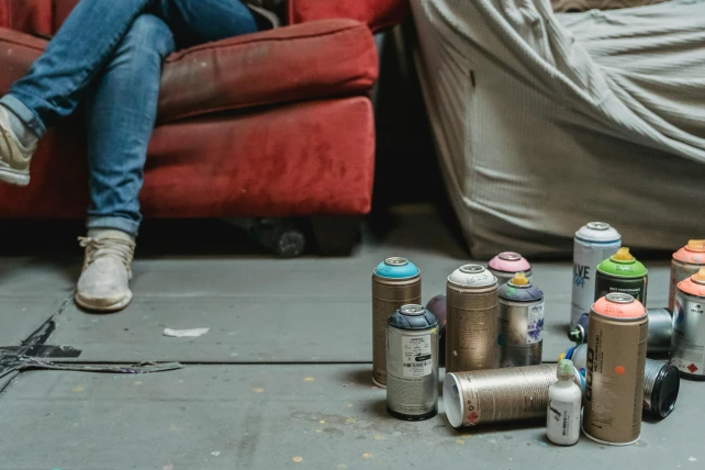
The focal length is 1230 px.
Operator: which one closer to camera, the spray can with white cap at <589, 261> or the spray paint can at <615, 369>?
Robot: The spray paint can is nearer.
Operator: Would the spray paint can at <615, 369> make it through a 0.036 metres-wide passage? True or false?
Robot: False.
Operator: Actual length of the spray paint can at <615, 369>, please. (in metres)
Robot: close to 0.19 metres
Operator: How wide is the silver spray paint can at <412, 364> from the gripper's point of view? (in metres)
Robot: My estimate is 0.07 metres.
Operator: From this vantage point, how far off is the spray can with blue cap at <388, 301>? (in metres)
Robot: It's roughly 1.72 metres from the lens.
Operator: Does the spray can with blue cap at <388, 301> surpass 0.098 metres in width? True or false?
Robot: False.
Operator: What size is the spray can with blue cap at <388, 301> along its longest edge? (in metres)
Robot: Around 0.18 metres long.
